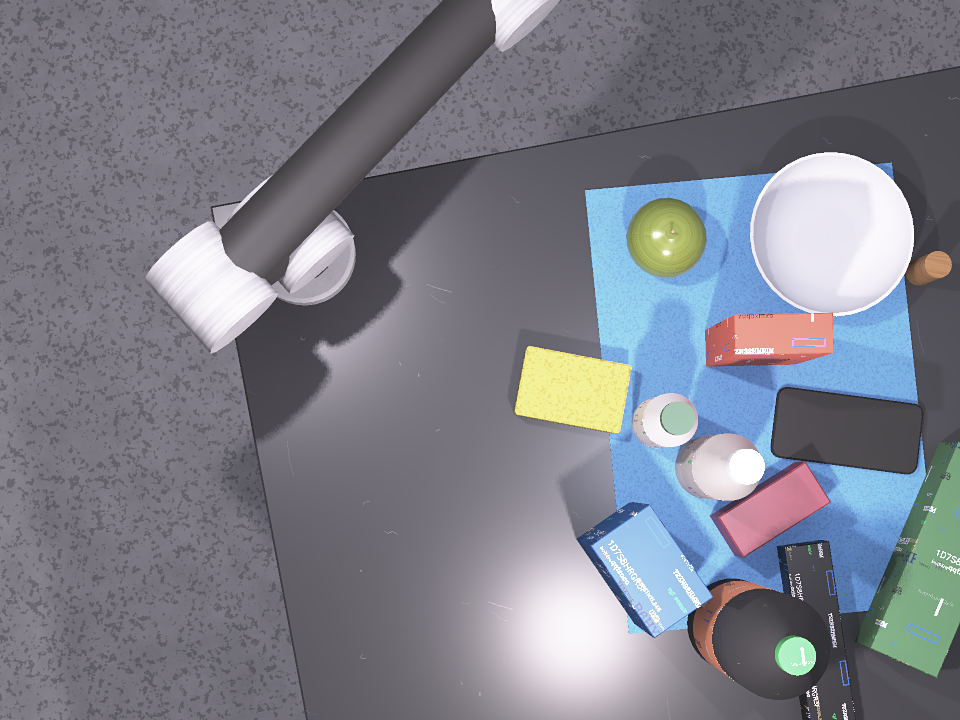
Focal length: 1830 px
In three-dimensional space, how far apart are the box @ (922, 575) and the bottle @ (761, 638)?
0.28 meters.
Give the 3D distance separating the cylinder @ (928, 268) and the bowl @ (832, 234).
0.11 meters.
Depth-wise, which is further back, the surface at (246, 536) or the surface at (935, 262)?
The surface at (246, 536).
For this image, determine the depth of the box @ (922, 575).
1.70 meters.
